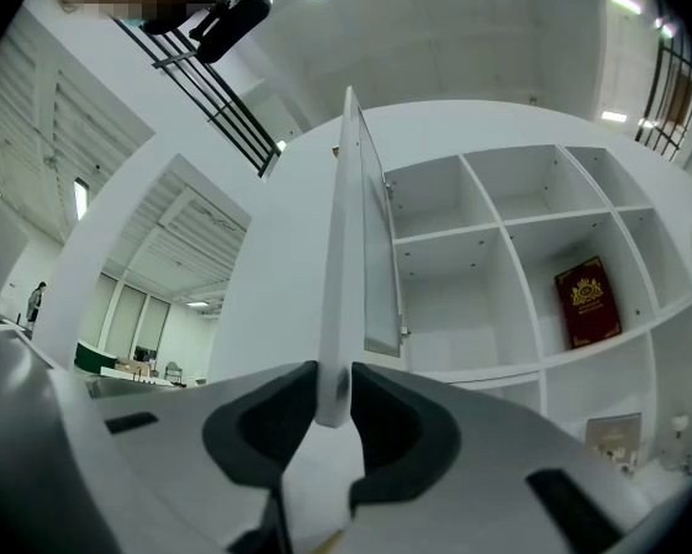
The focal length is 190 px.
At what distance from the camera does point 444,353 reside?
0.520 metres

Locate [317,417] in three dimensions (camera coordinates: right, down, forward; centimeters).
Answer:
(-1.6, 8.5, 9.7)

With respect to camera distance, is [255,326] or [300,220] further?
[300,220]

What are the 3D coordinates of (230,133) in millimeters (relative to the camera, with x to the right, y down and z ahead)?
(-1343, -1687, 1600)

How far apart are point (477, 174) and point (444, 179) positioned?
0.131 meters

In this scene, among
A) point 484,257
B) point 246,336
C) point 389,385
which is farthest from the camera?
point 246,336

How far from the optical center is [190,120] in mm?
900

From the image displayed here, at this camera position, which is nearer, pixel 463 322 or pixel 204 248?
pixel 463 322

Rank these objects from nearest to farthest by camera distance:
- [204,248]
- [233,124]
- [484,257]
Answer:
1. [484,257]
2. [233,124]
3. [204,248]

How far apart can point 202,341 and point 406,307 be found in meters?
6.958

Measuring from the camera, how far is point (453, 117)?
102.9cm

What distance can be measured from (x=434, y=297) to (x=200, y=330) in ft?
23.208

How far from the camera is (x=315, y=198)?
1195 mm

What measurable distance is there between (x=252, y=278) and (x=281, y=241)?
0.305 meters

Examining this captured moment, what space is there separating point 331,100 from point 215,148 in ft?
11.652

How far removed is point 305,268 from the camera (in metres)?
0.934

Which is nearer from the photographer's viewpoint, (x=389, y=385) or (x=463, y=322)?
(x=389, y=385)

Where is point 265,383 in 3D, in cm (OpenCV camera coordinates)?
(-3.4, 4.7, 7.1)

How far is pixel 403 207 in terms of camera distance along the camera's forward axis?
74.9 centimetres

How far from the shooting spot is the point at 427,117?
1.144 meters

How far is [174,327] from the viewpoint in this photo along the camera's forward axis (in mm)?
4439

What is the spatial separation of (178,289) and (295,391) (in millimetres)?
5589

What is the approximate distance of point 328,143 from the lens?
1558 mm
